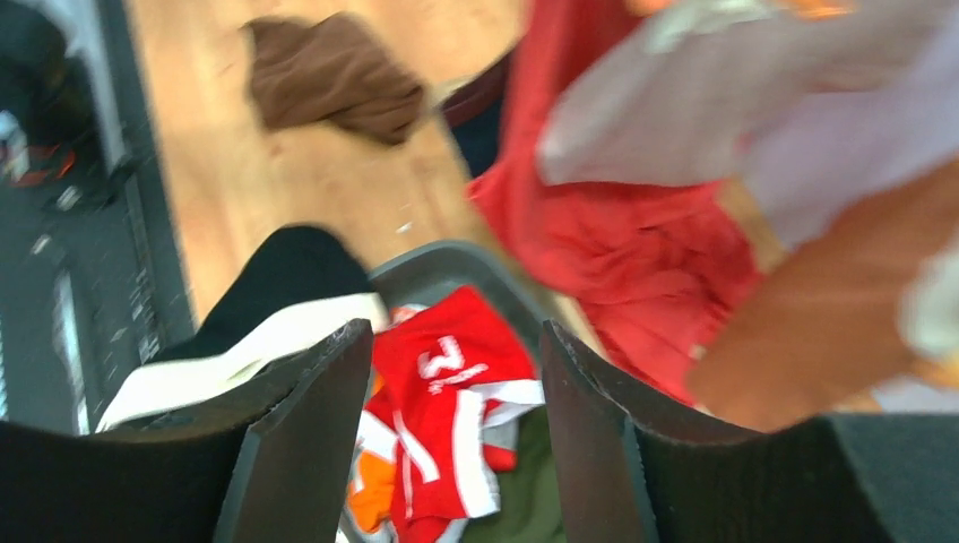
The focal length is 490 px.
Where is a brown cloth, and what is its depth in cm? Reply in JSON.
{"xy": [325, 76], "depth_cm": 55.0}
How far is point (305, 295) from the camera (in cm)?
42.3
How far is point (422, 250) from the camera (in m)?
0.477
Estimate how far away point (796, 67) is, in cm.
36.3
